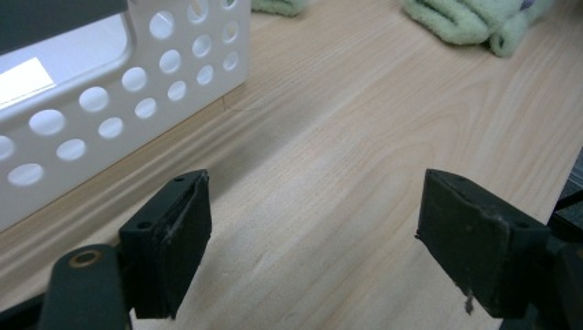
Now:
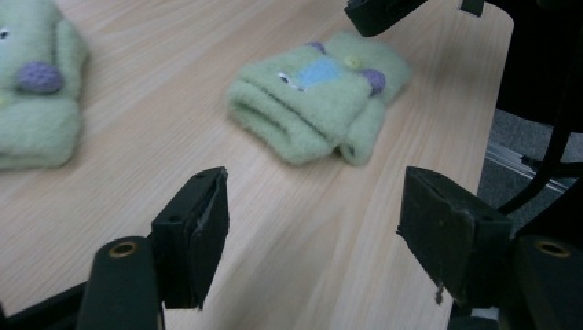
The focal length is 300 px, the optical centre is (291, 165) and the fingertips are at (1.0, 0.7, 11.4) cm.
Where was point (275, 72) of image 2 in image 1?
out of view
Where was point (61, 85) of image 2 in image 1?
out of view
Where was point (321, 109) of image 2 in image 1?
[486, 2]
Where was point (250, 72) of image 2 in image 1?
out of view
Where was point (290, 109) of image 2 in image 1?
[460, 1]
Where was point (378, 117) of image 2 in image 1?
[523, 27]
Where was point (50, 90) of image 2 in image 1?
out of view
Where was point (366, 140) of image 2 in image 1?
[515, 35]
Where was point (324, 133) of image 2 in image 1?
[486, 18]
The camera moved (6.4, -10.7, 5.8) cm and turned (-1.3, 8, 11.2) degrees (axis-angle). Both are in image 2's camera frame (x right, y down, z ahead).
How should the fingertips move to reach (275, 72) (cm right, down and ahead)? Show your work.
In image 1: out of view, so can't triangulate
Depth by eye ≈ 17.0 cm
Right of the camera = (x - centre x) · depth / focal length = (275 - 291) · 17.0 / 300 = -0.9 cm
Down from the camera = (y - centre y) · depth / focal length = (72 - 165) · 17.0 / 300 = -5.3 cm
Offset = (right, down, depth) - fingertips = (-0.9, -5.3, 17.0) - (1.0, 0.7, 11.4) = (-1.9, -6.0, 5.6) cm
Between the fingers? no
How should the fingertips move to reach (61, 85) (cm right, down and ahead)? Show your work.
In image 1: out of view, so can't triangulate
Depth by eye ≈ 14.9 cm
Right of the camera ≈ -11.6 cm
Down from the camera ≈ -4.0 cm
Offset = (right, down, depth) - fingertips = (-11.6, -4.0, 14.9) - (1.0, 0.7, 11.4) = (-12.6, -4.7, 3.5) cm
Between the fingers? no
